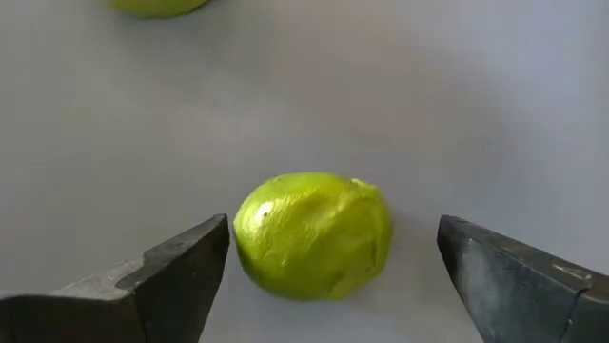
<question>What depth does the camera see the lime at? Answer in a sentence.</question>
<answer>From the viewpoint of this photo, the lime is 3.6 inches away.</answer>
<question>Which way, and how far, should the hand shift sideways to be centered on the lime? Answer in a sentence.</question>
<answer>Taken left-right from the claw, the lime is located 0.3 inches left.</answer>
